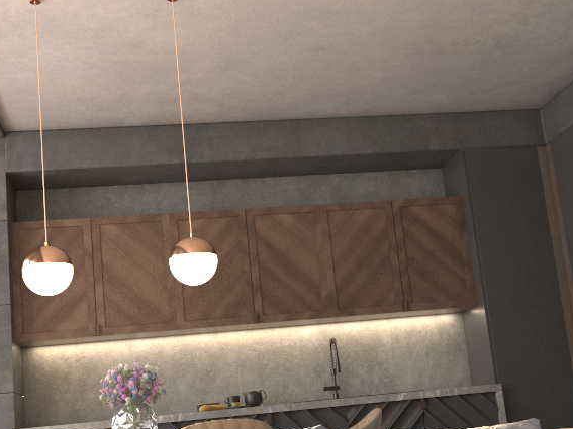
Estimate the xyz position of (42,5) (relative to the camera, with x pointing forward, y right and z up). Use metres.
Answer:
(4.68, -1.27, 1.09)

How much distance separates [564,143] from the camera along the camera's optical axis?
6.69m

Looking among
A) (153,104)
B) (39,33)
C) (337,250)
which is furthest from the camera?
(337,250)

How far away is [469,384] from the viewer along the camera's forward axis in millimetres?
6946

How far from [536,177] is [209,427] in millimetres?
4318

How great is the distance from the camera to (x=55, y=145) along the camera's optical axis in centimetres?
643

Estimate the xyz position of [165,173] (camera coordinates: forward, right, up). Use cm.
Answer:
(674, -91, 31)

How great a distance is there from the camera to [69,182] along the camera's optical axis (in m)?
6.72

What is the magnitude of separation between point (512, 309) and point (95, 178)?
3261 mm

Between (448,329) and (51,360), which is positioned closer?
(51,360)

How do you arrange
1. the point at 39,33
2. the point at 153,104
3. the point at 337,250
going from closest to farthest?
the point at 39,33 < the point at 153,104 < the point at 337,250

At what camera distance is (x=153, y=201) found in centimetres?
693

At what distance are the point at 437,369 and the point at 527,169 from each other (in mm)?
1706

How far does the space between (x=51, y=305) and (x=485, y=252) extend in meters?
3.20

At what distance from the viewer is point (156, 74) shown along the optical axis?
18.6ft

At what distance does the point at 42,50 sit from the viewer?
5.20 metres

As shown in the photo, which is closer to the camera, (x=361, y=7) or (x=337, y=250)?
(x=361, y=7)

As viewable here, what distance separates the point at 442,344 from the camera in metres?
6.99

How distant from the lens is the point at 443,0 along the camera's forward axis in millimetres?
5097

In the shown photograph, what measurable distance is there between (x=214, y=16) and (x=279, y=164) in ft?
6.45

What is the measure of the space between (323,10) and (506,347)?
294cm

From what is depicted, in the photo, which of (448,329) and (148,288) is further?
(448,329)

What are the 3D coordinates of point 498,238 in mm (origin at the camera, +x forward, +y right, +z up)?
(6740, 1600, -185)
